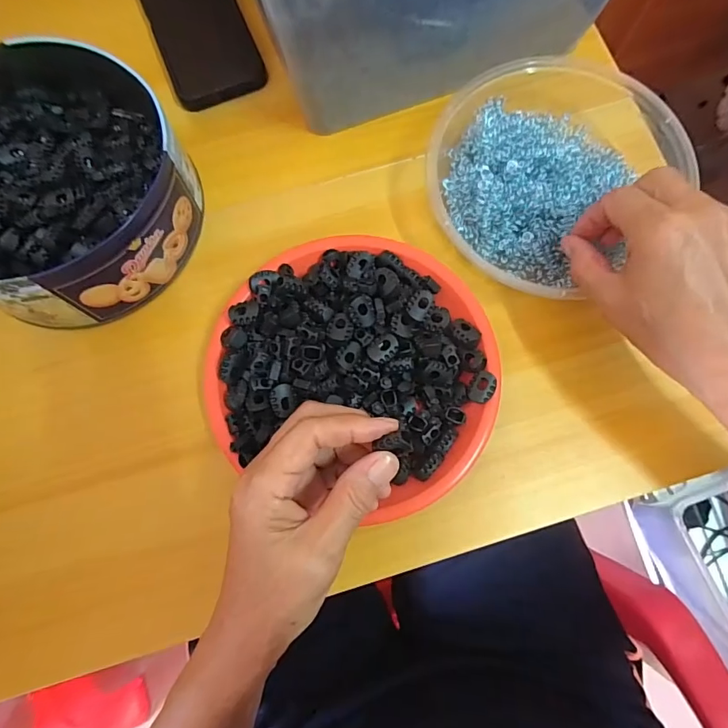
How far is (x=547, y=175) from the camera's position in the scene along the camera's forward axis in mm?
317

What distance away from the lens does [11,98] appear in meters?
0.350

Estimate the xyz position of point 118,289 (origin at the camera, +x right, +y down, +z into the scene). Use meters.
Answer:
(-0.171, -0.052, 0.310)

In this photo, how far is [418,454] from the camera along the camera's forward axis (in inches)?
11.85

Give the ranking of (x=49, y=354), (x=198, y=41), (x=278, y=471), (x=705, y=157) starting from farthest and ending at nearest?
(x=705, y=157)
(x=198, y=41)
(x=49, y=354)
(x=278, y=471)

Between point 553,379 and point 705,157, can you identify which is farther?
point 705,157

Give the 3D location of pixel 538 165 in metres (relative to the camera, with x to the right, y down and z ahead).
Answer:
(0.125, -0.142, 0.319)

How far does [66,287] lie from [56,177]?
84 mm

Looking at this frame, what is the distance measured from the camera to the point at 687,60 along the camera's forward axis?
3.059 feet

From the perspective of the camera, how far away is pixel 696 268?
233mm

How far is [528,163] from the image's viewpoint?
31.9 centimetres

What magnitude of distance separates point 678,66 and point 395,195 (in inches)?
39.52

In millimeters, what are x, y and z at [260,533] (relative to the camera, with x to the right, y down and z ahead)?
(-49, 81, 212)

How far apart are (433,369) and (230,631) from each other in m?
0.187

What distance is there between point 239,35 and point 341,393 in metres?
0.347

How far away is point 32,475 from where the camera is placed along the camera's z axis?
1.039ft

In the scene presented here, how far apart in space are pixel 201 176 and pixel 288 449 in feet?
0.871

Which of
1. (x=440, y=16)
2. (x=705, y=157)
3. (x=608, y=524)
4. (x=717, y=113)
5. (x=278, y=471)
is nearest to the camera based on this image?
(x=278, y=471)

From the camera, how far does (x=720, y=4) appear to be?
84.7 cm

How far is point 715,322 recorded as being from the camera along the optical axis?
230 millimetres

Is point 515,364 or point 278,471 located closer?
point 278,471

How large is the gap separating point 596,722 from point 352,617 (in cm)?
21.2

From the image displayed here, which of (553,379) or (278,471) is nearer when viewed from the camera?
(278,471)
